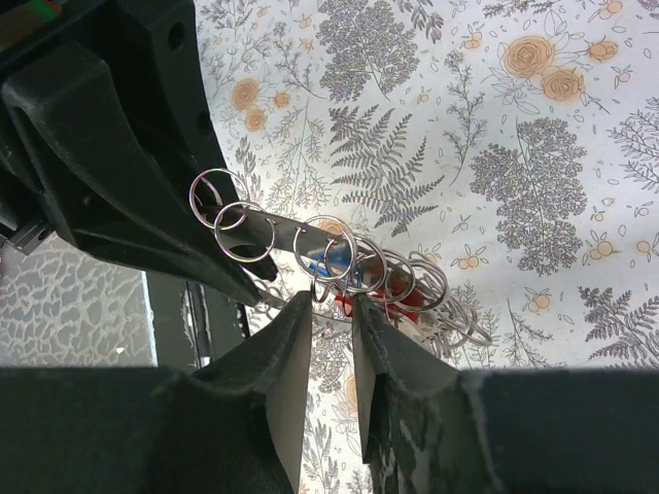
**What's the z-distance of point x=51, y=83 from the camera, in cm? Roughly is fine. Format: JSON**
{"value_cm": 9}

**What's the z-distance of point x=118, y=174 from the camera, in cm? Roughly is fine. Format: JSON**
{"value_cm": 12}

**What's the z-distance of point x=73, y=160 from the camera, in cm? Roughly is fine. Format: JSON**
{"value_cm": 10}

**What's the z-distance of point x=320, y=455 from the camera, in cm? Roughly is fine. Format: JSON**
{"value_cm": 36}

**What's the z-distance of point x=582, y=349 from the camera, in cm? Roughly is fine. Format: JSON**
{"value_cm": 30}

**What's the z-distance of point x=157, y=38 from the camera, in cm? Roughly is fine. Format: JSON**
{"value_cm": 11}

